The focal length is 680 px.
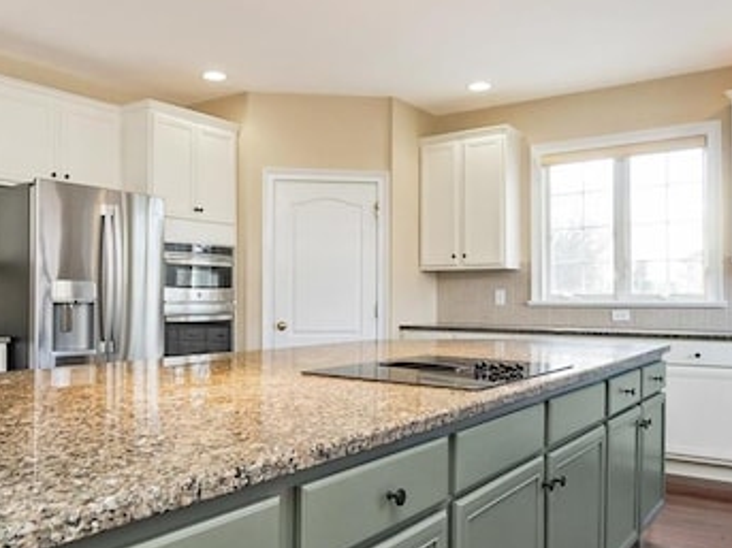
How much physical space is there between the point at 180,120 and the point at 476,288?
8.55 ft

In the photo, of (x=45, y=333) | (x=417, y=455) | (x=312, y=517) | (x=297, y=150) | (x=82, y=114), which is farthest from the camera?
(x=297, y=150)

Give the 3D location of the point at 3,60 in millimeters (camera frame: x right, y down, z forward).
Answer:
(-2250, -1316, 4161)

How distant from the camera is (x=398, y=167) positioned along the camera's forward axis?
520 cm

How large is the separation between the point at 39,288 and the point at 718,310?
4175mm

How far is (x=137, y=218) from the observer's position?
4082 mm

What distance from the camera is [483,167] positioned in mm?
5210

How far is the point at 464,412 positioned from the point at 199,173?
12.1 feet

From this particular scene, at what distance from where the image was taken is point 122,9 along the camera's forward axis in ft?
11.8

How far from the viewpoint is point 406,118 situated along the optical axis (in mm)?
5345

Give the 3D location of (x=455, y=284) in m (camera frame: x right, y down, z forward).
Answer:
(0.72, 0.10, 5.62)

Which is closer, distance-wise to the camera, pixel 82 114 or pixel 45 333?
pixel 45 333

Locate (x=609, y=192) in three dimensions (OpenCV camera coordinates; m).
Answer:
(1.75, -0.58, 5.08)

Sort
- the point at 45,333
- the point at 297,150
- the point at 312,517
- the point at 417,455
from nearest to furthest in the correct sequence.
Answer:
the point at 312,517 → the point at 417,455 → the point at 45,333 → the point at 297,150

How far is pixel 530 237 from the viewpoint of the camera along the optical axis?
529 centimetres

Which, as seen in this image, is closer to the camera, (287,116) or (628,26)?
(628,26)

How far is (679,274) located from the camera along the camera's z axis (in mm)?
4785

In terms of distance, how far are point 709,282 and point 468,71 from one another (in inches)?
83.5

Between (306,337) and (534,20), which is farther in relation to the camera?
(306,337)

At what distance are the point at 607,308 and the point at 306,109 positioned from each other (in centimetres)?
262

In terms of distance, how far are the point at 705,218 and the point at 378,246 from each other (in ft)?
7.25

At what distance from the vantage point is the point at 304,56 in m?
4.32

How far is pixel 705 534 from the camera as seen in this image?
329 centimetres
